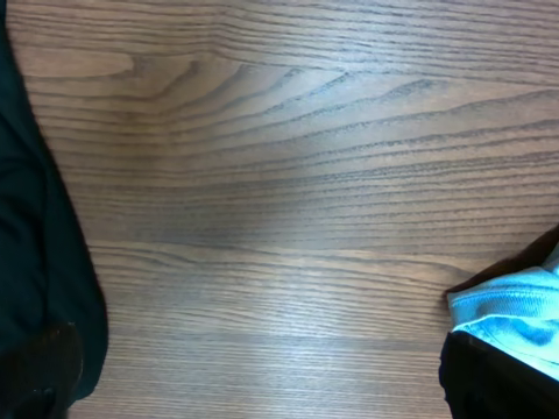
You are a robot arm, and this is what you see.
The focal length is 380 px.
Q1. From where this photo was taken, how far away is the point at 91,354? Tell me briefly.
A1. Estimated at 11 in.

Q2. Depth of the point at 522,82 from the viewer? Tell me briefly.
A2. Looks like 10 in.

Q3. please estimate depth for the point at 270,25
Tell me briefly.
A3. Maybe 9 in.

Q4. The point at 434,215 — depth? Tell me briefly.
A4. 11 in or so.

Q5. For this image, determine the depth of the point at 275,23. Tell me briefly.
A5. I'd say 9 in.

